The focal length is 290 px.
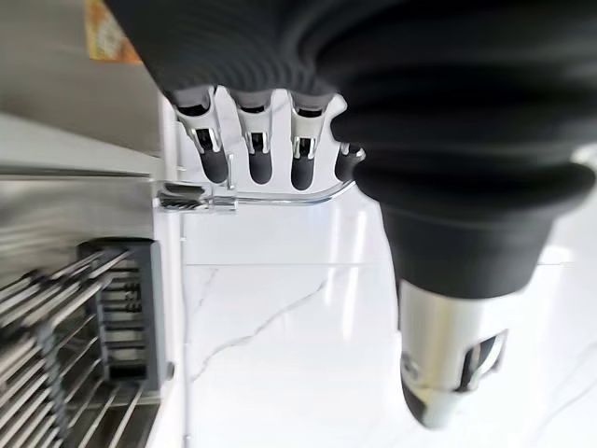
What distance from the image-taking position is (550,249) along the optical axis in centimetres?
65.0

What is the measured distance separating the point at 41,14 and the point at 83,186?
216 millimetres

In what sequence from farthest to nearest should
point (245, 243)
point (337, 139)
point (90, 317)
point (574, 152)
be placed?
point (245, 243) → point (90, 317) → point (337, 139) → point (574, 152)

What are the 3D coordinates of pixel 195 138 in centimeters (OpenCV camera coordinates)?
(-5.1, -4.9, 14.0)

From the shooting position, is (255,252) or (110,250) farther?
(255,252)

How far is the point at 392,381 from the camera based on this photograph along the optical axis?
66.2 centimetres

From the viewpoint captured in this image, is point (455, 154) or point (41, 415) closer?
point (455, 154)

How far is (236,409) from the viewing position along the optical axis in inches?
23.95

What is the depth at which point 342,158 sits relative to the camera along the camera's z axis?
16.2 centimetres

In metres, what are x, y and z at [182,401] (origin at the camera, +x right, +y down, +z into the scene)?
(-0.237, 0.321, 0.574)

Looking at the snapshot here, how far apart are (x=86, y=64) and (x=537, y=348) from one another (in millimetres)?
1036

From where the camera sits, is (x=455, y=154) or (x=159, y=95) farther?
(x=159, y=95)

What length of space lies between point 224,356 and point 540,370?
2.559 ft

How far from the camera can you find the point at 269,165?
174 millimetres

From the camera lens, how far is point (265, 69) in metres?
0.069

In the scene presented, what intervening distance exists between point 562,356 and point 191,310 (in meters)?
0.912

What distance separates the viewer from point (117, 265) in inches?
13.92

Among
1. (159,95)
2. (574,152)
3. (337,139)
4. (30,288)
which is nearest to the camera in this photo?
(574,152)

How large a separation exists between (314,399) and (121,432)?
414mm

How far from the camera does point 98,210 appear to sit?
0.344 meters

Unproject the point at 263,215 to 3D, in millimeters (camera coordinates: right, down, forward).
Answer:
(-72, -47, 537)

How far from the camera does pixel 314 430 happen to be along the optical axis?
2.149 ft

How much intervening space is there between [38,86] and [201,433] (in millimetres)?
657
